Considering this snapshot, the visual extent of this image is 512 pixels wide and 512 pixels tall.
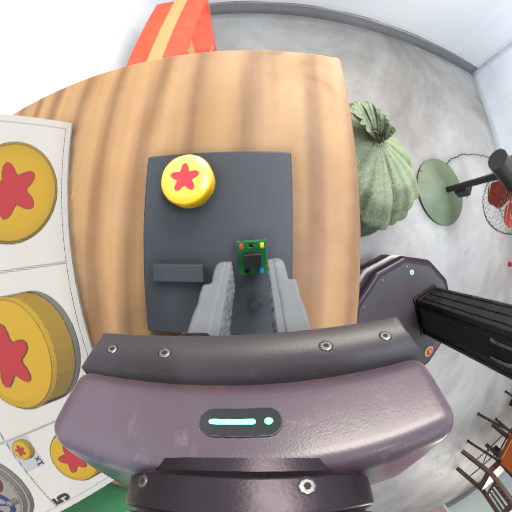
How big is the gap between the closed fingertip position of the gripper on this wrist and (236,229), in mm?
48

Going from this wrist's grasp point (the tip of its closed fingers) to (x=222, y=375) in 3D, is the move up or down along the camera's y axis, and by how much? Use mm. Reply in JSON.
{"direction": "down", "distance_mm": 21}

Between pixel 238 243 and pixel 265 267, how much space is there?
3.0 centimetres

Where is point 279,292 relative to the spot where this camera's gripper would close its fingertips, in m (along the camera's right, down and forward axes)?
(0.016, 0.007, -0.044)

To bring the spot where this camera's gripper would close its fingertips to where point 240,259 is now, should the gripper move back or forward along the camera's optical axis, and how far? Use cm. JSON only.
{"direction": "forward", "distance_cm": 2.5}

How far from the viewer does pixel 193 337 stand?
75mm

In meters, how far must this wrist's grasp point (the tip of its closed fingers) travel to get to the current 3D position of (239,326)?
0.060

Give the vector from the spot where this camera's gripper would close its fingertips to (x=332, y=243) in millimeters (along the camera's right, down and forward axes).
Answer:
(71, -23, 39)

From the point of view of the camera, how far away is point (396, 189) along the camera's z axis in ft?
2.210

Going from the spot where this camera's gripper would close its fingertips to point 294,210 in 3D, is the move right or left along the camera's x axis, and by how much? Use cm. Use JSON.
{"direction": "right", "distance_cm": 3.7}

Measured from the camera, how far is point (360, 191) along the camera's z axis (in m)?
0.686

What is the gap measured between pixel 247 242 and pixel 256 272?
0.090ft

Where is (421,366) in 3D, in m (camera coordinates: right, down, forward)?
(0.047, 0.032, 0.052)

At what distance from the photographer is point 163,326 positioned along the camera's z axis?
0.646 ft

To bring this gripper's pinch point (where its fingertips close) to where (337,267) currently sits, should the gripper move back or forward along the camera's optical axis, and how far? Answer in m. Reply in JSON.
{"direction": "forward", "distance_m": 0.039}

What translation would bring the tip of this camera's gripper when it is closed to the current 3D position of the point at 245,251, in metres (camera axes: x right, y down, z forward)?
(-0.004, -0.015, 0.023)

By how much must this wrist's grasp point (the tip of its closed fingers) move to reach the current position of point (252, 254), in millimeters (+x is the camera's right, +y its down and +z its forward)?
(1, -13, 18)

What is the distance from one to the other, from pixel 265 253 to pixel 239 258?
21mm

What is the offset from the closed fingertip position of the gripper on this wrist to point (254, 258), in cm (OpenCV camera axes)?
(0.3, -1.0, 1.9)

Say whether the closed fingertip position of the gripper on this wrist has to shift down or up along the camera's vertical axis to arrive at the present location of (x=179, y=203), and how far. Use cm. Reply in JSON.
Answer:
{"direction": "up", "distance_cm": 5.3}
